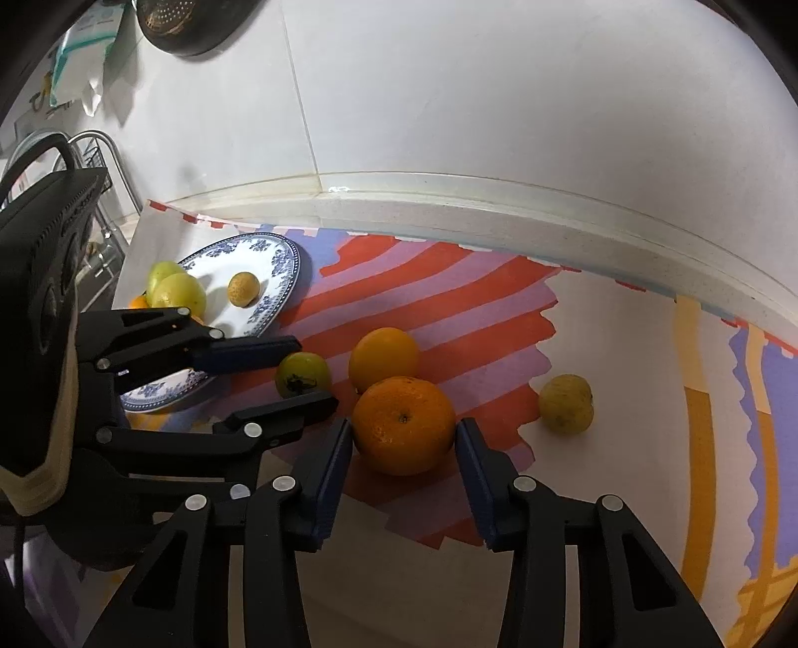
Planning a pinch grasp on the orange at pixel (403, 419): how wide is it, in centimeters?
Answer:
4.0 cm
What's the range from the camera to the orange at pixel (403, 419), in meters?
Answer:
0.110 m
